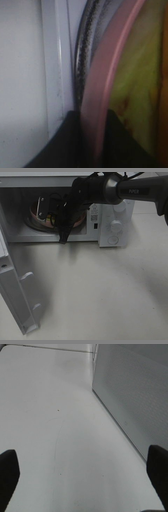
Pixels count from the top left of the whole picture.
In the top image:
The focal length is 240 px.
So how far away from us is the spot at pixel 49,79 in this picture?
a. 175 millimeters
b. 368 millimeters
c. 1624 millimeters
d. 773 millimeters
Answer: a
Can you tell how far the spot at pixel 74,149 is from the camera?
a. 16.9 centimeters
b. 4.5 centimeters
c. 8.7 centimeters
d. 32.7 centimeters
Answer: c
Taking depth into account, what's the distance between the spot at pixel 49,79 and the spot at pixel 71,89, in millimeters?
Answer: 26 millimeters.
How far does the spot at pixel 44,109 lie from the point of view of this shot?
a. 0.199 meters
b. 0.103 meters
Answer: a
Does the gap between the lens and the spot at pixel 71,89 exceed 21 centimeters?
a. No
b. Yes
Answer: a
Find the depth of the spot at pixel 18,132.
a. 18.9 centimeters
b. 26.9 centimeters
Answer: a
